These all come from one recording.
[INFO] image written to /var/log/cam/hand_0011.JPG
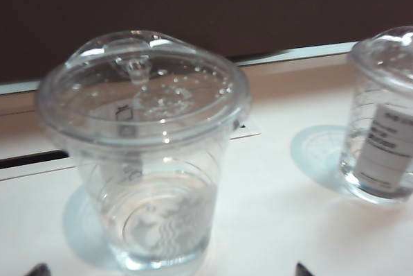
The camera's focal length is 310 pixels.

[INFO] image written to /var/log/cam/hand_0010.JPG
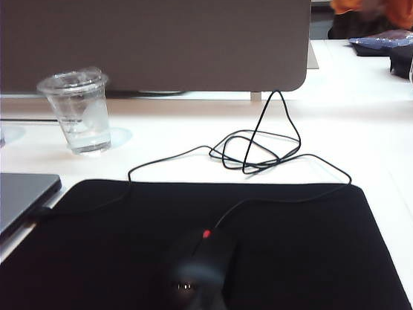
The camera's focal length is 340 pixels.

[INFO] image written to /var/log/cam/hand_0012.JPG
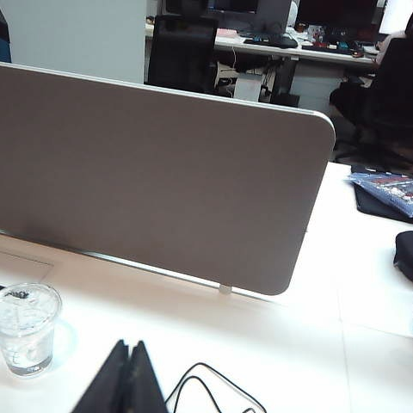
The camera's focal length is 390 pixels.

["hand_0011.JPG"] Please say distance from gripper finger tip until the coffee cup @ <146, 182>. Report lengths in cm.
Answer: 18.7 cm in a straight line.
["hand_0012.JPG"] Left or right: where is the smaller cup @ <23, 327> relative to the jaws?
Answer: Left!
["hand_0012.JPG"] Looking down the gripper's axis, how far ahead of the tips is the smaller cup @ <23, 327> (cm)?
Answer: Roughly 26.8 cm ahead of the tips.
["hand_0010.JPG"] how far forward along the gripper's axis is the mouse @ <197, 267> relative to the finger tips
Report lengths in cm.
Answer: Approximately 12.7 cm.
